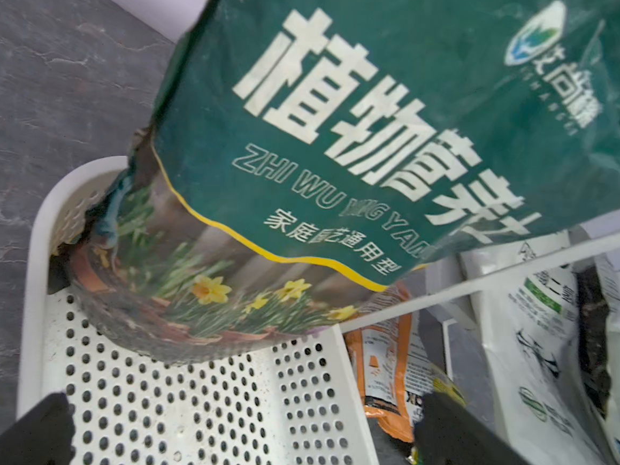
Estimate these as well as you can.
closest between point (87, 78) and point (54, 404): point (54, 404)
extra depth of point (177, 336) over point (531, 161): 3.3 inches
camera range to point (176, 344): 9.2 inches
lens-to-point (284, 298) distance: 8.0 inches
